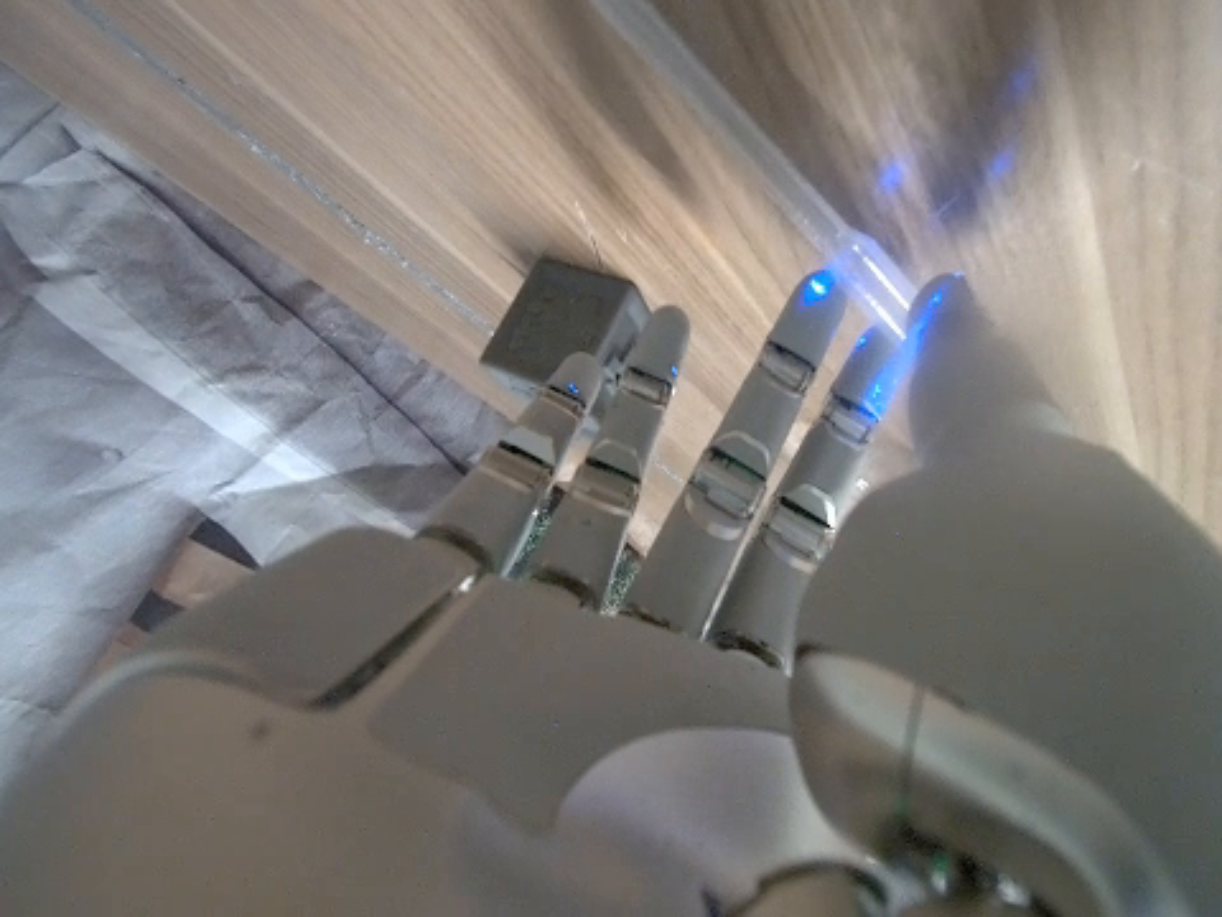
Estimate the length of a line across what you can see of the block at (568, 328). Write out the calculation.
True span ≈ 5.3 cm
Edges: (535, 386), (600, 274)
Apparent span = √((600 - 535)² + (386 - 274)²) = 129 px
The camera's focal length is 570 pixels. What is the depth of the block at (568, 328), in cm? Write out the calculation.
Distance from the camera = focal length · true span / apparent span = 570 · 5.3 / 129 = 23.4 cm
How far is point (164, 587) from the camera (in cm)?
51.5
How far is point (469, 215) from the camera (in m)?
0.257
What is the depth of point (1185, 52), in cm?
8.8
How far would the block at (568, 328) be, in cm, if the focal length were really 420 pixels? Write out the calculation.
Distance from the camera = focal length · true span / apparent span = 420 · 5.3 / 129 = 17.3 cm
